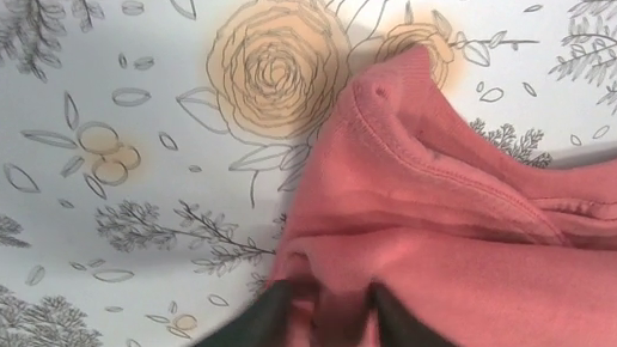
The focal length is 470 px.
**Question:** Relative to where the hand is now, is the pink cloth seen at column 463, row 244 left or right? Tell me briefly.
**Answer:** I'm going with right.

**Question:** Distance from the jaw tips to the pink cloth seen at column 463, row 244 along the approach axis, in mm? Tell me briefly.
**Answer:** I'd say 9 millimetres.

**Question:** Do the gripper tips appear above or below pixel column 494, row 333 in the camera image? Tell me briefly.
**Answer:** In the camera image, the gripper tips are above pixel column 494, row 333.

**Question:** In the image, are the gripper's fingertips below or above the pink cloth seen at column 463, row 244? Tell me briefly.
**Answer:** The gripper's fingertips appear below the pink cloth seen at column 463, row 244 in the image.

